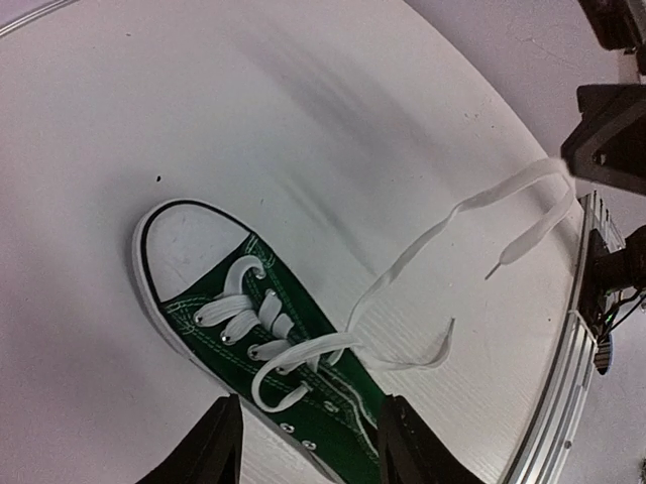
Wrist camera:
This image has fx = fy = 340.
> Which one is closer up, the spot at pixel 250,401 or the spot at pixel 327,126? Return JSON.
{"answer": "spot at pixel 250,401"}
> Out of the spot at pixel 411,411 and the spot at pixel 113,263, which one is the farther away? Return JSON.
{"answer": "spot at pixel 113,263"}
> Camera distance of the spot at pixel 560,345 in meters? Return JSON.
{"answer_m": 0.358}
